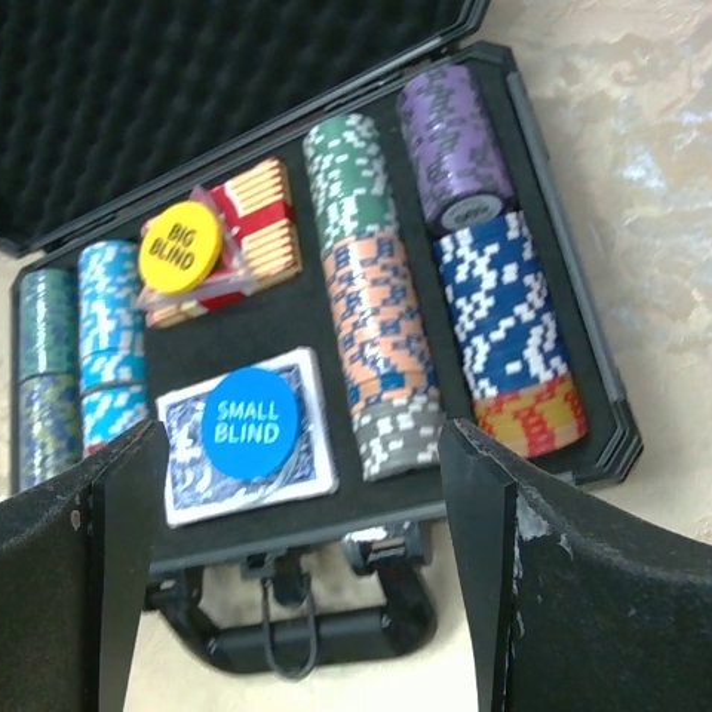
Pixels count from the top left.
Please say if the case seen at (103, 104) is on the left or right of the tool.

left

What's the distance to the case from the camera position?

about 389 millimeters

